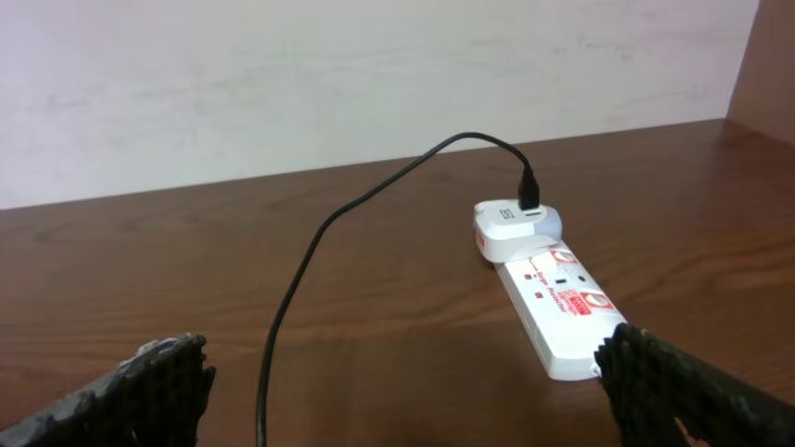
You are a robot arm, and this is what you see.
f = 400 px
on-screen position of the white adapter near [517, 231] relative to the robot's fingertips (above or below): above
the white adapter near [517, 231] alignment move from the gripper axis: 104 mm right, 80 mm down
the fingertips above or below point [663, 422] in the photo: above
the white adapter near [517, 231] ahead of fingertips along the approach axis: 240 mm
